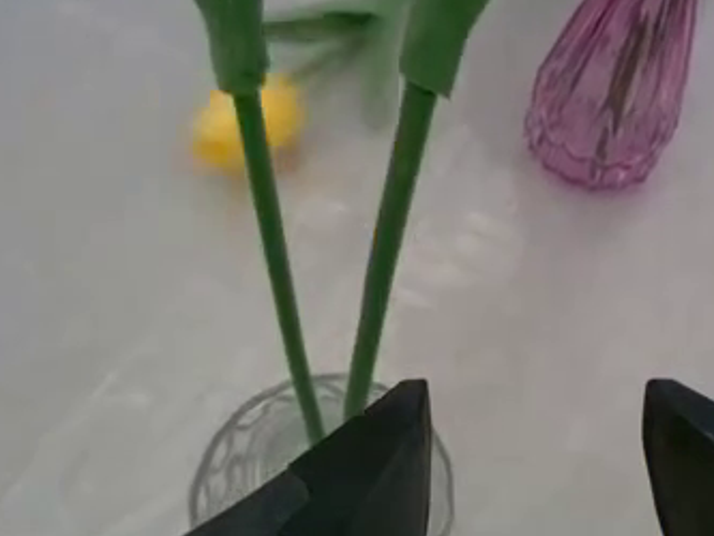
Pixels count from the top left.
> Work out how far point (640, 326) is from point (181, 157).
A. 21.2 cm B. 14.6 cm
A. 21.2 cm
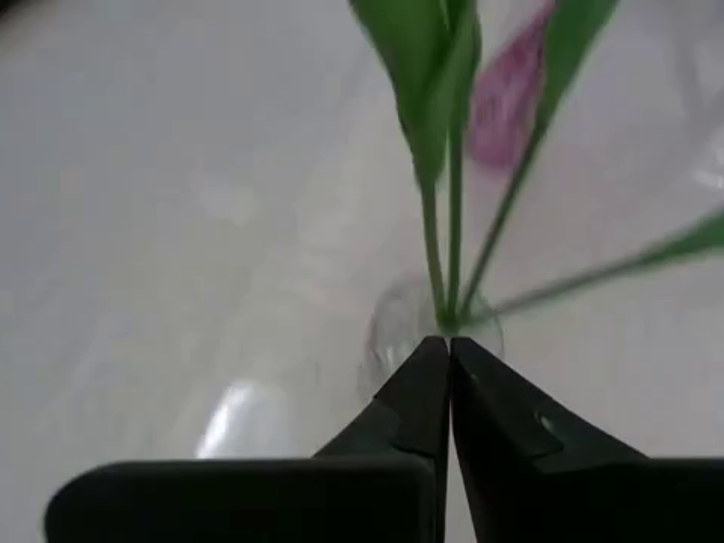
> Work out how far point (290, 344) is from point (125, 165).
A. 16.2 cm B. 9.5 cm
A. 16.2 cm
